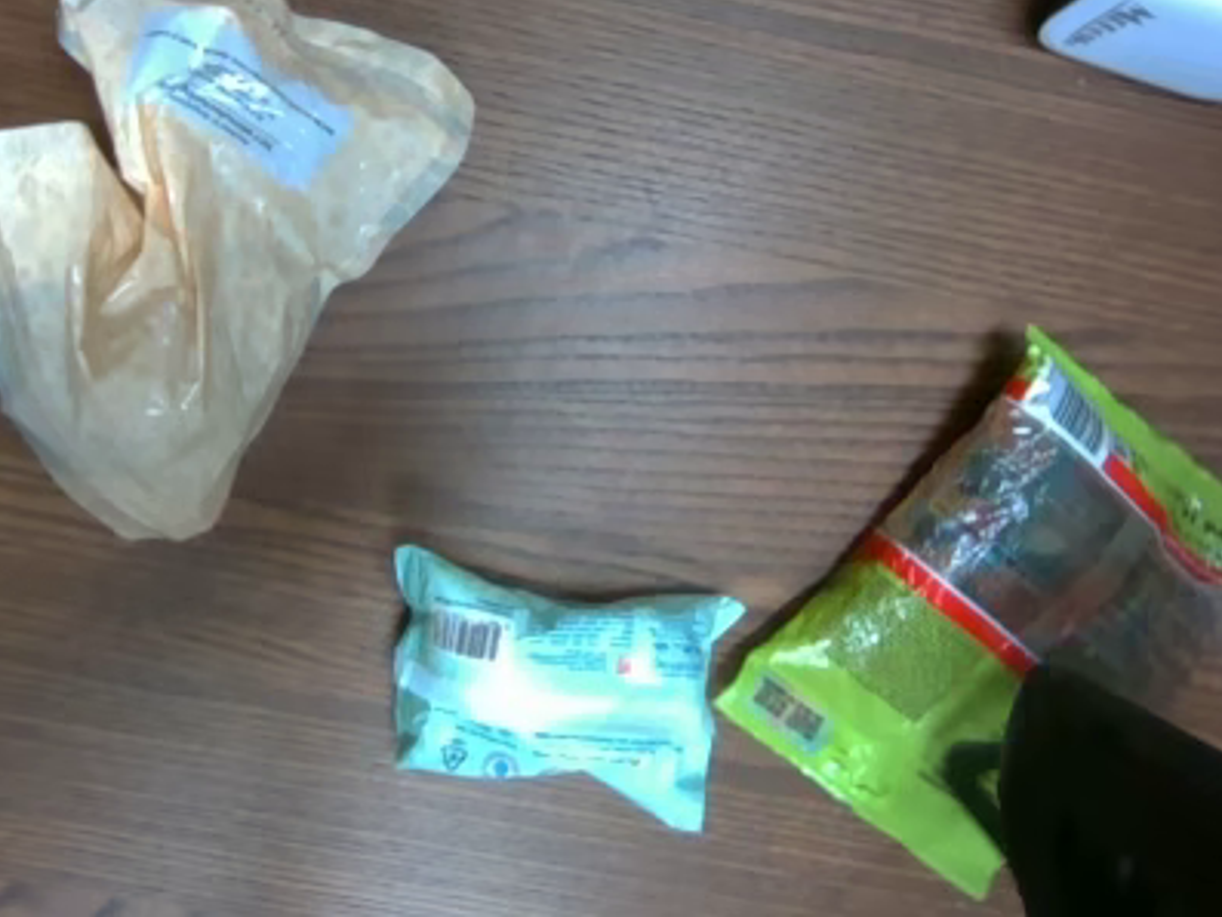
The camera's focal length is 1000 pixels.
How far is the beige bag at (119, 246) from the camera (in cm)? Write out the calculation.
Real span ≈ 15.9 cm
Edges: (7, 411), (284, 4)
Apparent span = √((284 − 7)² + (411 − 4)²) = 492 px
Depth = focal length × real span ÷ apparent span = 1000 × 15.9 ÷ 492 = 32.3 cm
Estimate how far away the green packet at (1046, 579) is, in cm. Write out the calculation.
Real span ≈ 18.0 cm
Edges: (853, 804), (1166, 440)
Apparent span = √((1166 − 853)² + (804 − 440)²) = 480 px
Depth = focal length × real span ÷ apparent span = 1000 × 18.0 ÷ 480 = 37.5 cm
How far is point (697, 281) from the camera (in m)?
0.38
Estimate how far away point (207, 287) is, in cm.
31.7
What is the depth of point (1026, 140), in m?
0.38
